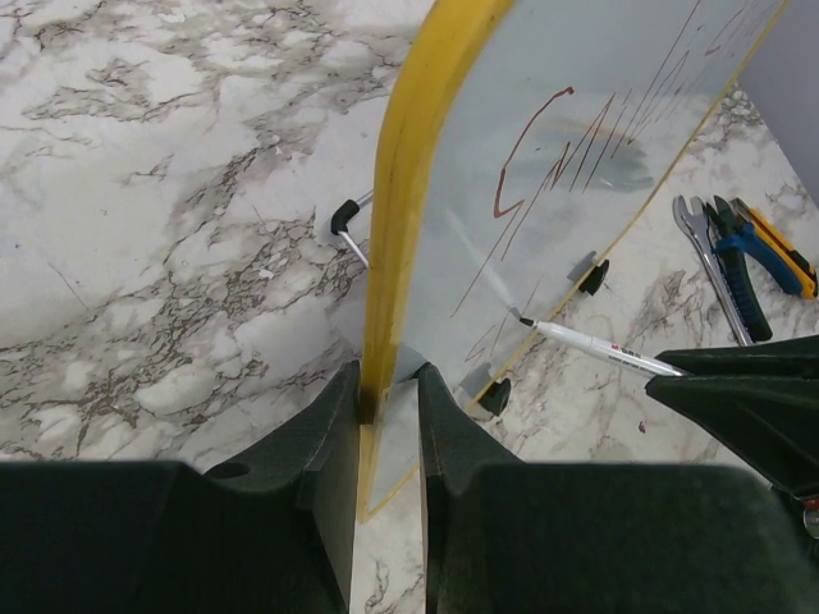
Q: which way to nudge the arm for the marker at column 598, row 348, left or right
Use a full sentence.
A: Measured against the claw, the marker at column 598, row 348 lies right.
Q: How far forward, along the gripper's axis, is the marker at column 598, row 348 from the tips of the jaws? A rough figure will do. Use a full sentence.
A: The fingertips would draw even with the marker at column 598, row 348 after a forward move of 6 cm.
